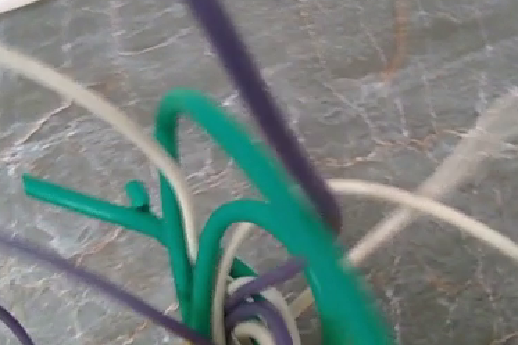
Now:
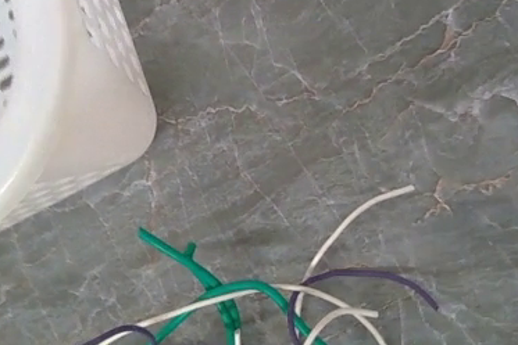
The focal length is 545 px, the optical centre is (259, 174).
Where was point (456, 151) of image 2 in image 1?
out of view
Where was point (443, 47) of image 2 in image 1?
out of view
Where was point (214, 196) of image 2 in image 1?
out of view
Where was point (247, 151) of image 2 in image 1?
out of view
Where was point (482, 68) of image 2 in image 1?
out of view
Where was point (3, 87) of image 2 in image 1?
out of view
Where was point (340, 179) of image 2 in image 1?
out of view
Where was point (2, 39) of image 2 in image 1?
out of view
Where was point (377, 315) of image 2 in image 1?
out of view
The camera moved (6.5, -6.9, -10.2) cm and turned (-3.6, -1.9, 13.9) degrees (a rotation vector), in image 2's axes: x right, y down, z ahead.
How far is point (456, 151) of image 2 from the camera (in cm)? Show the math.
Same point in image 1: out of view, so can't triangulate
Depth by eye ≈ 17.4 cm
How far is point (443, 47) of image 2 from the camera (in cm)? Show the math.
Same point in image 1: out of view, so can't triangulate
Depth by eye ≈ 17.9 cm
